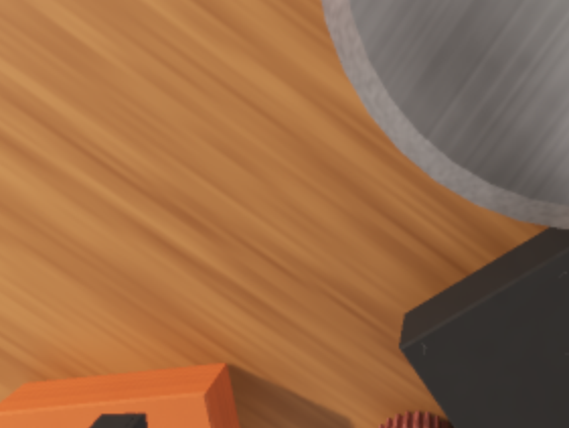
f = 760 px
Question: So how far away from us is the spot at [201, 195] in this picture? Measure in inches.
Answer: 9 inches

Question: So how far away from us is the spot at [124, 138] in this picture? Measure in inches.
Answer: 9 inches

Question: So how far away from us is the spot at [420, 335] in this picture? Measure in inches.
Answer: 8 inches

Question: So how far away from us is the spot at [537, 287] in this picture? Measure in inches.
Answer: 7 inches

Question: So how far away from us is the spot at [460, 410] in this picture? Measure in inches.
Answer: 8 inches

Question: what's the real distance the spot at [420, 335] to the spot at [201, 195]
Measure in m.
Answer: 0.07 metres

